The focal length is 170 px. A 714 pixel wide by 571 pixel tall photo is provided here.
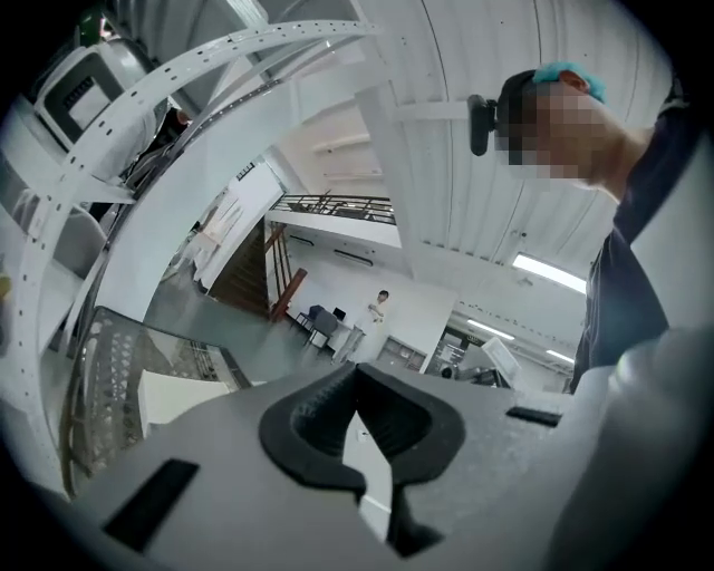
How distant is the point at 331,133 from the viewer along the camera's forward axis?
4.380 metres

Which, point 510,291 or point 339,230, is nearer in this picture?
point 510,291

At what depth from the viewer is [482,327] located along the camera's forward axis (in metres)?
3.422

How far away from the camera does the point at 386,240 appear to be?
303.3 centimetres

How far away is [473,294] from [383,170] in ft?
10.498

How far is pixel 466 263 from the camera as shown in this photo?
2.447 metres

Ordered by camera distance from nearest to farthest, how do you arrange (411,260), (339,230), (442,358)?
(411,260), (339,230), (442,358)

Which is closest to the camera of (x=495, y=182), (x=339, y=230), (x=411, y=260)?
(x=495, y=182)

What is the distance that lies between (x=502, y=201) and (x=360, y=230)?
2.488 meters

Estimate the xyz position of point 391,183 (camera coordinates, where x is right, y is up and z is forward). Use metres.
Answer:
(0.381, 1.124, 1.722)

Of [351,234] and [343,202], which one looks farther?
[343,202]

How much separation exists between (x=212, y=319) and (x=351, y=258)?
10.307 feet

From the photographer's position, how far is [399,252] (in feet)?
10.309

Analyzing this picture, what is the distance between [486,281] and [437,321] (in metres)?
1.267

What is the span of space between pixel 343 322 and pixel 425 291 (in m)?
2.006

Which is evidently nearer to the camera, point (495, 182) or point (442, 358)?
point (495, 182)

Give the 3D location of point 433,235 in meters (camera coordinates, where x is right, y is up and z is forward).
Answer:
(1.200, 0.742, 2.471)

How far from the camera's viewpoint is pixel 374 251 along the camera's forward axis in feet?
12.765

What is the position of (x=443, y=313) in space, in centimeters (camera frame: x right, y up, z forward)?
(183.9, -66.6, 333.4)

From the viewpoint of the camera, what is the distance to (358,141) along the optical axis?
13.734 feet

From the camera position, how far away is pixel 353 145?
14.524 ft

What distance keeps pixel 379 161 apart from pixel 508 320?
453.6 cm

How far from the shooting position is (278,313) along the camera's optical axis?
10.695 feet
